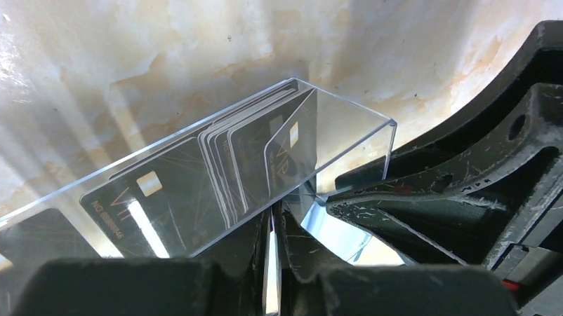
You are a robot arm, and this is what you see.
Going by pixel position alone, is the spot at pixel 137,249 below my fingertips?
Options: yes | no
yes

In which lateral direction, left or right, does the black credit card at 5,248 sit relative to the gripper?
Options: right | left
left

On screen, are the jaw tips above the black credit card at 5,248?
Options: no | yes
yes

